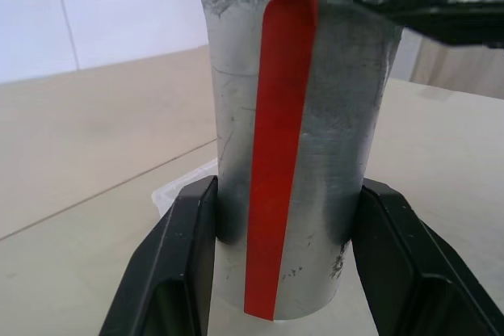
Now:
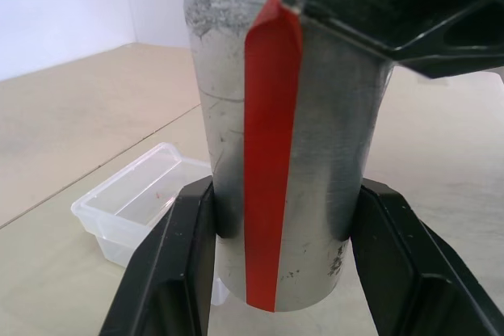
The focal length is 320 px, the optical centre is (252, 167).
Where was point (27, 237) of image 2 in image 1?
[106, 214]
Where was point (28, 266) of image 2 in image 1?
[104, 242]
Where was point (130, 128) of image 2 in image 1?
[206, 126]
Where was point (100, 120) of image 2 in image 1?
[180, 115]
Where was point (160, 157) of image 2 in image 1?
hidden
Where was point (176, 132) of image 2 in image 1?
hidden
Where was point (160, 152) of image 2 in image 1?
hidden
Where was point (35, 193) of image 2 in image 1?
[116, 174]
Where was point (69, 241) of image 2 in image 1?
[142, 225]
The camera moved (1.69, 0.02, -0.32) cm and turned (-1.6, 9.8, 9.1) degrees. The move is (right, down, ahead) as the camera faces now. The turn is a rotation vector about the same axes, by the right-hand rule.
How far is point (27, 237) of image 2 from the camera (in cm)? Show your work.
In image 1: (106, 214)
Lens distortion: too large to triangulate
Depth: about 22.8 cm
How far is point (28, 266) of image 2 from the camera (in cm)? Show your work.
In image 1: (104, 242)
Lens distortion: too large to triangulate
Depth: about 20.4 cm
